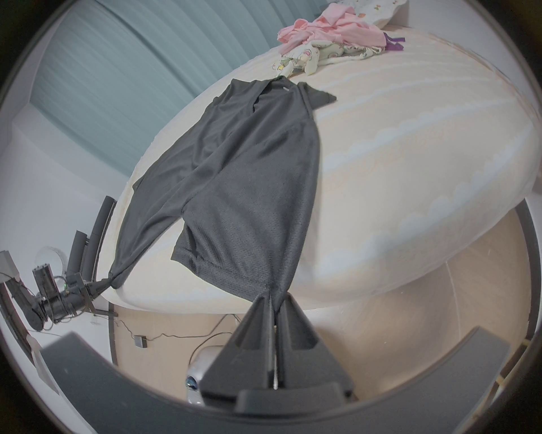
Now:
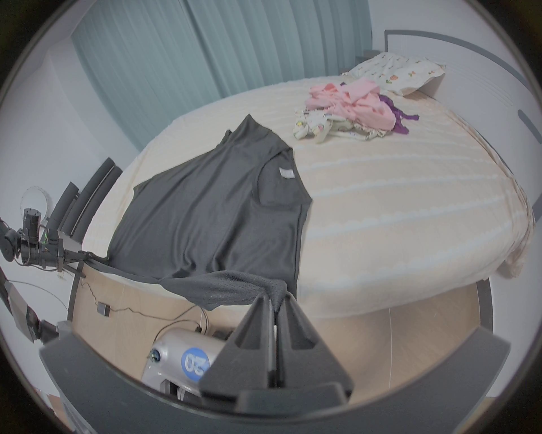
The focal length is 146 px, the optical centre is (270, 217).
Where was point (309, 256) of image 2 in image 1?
[371, 181]
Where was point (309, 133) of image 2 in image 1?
[296, 67]
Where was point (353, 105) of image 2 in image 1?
[334, 28]
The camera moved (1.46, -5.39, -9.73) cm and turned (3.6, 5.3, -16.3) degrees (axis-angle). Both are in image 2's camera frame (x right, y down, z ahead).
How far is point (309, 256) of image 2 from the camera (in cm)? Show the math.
Match in image 1: (371, 181)
Lens distortion: too large to triangulate
Depth by eye ≈ 19.9 cm
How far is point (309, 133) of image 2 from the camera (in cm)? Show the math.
Match in image 1: (296, 67)
Lens distortion: too large to triangulate
Depth by eye ≈ 34.0 cm
